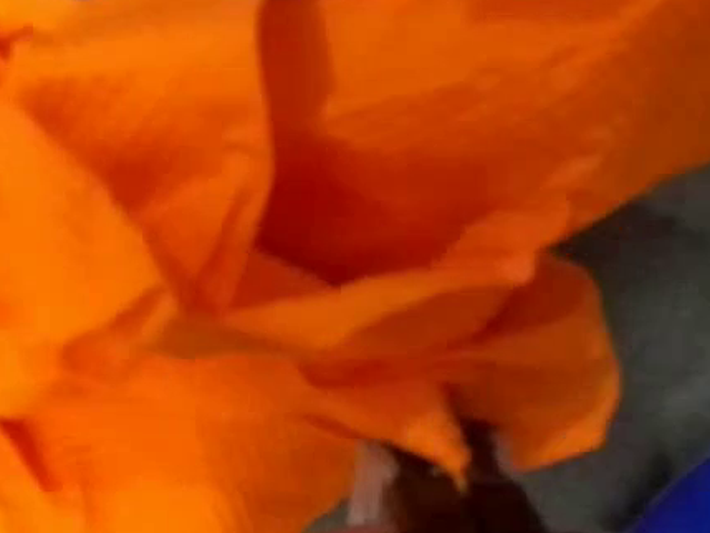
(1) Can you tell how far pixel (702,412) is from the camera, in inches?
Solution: about 7.6in
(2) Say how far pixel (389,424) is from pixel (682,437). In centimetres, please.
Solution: about 5.9cm
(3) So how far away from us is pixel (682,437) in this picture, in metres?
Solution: about 0.194m
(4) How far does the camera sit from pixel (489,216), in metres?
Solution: about 0.158m
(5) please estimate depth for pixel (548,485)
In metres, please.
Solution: about 0.200m
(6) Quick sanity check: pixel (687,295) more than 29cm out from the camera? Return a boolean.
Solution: false
